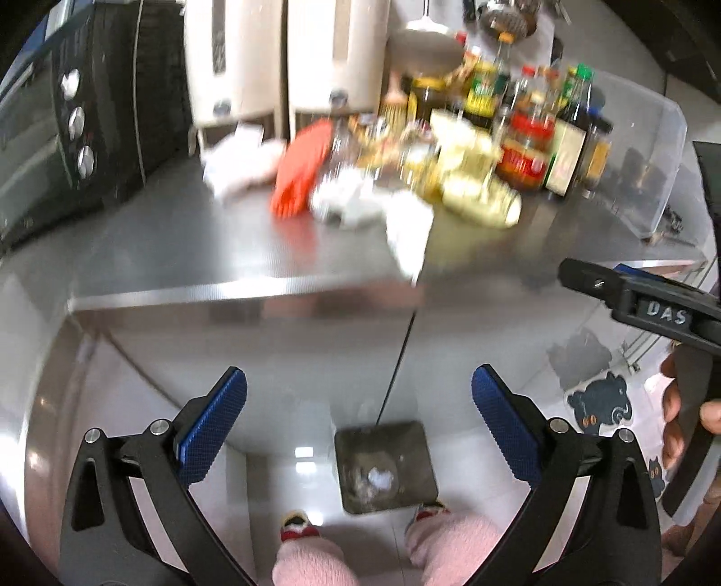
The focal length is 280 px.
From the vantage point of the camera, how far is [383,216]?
249mm

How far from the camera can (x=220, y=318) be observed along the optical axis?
0.194 meters

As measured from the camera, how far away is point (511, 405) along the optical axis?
0.075 meters

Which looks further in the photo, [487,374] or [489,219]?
[489,219]

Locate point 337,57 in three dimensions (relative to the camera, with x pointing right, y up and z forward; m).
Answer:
(-0.032, 0.328, 0.287)

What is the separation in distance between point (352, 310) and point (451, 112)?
0.399m

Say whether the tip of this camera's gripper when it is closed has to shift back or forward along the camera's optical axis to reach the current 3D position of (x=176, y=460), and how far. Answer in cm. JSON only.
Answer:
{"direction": "back", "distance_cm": 7.7}

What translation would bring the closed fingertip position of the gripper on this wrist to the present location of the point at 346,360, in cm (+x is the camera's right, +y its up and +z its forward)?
(-1.6, -4.9, 19.4)

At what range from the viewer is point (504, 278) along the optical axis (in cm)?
21.8

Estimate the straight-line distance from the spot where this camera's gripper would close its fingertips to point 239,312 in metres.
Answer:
0.111

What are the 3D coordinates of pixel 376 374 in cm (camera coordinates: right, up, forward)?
(2.1, -11.4, 36.4)

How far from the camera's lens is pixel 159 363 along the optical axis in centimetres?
28.2

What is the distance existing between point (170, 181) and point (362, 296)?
36.2cm

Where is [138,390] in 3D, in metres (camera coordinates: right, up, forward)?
(-0.316, -0.141, 0.281)

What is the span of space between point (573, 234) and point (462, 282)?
0.230m

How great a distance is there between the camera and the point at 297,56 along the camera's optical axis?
11.67 inches

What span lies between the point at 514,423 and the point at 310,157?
256mm

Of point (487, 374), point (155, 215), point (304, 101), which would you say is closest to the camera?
point (487, 374)

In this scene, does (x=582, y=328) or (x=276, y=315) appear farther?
(x=582, y=328)

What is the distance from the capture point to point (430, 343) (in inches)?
12.79

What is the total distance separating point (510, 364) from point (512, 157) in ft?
1.137

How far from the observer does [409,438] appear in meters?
0.525

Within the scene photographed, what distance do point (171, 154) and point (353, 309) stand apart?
499 mm

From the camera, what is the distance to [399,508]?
417 mm

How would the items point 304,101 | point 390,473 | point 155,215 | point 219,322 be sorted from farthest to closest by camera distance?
point 390,473 > point 304,101 > point 155,215 > point 219,322

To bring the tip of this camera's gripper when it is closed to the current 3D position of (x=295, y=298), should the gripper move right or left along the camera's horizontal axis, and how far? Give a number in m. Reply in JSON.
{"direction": "left", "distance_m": 0.046}

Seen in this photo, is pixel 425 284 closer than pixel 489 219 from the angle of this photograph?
Yes
